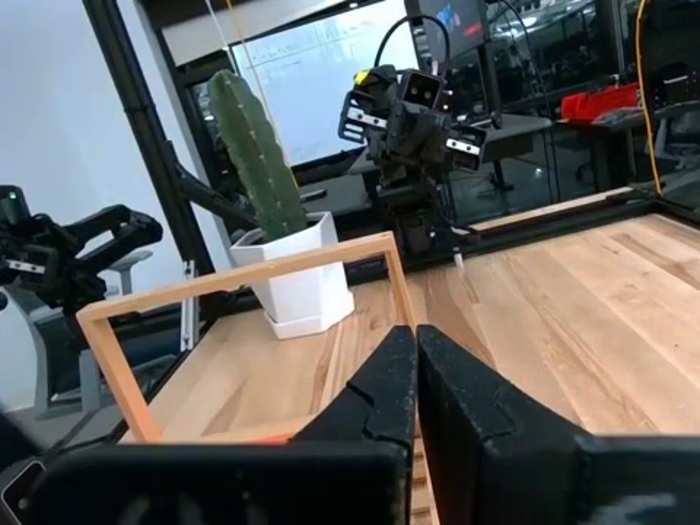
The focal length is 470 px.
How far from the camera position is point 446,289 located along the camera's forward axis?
25.62 inches

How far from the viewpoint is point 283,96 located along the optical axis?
11.361 ft

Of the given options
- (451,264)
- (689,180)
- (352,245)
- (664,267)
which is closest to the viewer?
(352,245)

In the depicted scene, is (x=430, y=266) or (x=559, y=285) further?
(x=430, y=266)

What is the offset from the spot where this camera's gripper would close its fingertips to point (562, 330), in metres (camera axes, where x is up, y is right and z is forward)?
(-0.050, 0.201, 0.364)

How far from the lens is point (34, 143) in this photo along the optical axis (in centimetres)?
249.3

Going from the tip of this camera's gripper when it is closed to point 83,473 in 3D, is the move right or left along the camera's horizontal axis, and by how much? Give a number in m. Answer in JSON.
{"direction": "left", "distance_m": 0.035}

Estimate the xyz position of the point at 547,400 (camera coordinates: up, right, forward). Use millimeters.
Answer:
(-113, 162, 379)

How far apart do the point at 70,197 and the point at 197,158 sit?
4.042 ft

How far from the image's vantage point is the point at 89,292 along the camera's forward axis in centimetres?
84.1

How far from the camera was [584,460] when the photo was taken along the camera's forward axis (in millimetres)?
36

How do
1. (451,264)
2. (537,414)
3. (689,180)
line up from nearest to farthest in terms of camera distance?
(537,414), (451,264), (689,180)

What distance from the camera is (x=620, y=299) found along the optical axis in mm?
495

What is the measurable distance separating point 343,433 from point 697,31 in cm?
297.9

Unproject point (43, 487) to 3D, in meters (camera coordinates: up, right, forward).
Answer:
(-0.017, -0.023, 0.036)

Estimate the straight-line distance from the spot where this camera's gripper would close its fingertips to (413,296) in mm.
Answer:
559

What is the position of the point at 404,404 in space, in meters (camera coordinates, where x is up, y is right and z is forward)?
(-0.020, 0.008, 0.067)

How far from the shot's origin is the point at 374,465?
0.034 metres

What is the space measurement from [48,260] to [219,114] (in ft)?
1.160

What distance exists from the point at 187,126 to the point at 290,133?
2.702 feet

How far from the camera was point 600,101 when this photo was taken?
8.783 feet

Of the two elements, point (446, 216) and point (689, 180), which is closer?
point (446, 216)

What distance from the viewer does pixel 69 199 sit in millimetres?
2598

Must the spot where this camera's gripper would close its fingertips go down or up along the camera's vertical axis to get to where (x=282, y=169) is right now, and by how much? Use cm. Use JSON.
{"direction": "up", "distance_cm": 14.0}

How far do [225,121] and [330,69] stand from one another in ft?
10.103

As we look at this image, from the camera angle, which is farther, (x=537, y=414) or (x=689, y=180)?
(x=689, y=180)

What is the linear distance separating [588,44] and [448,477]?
401.4cm
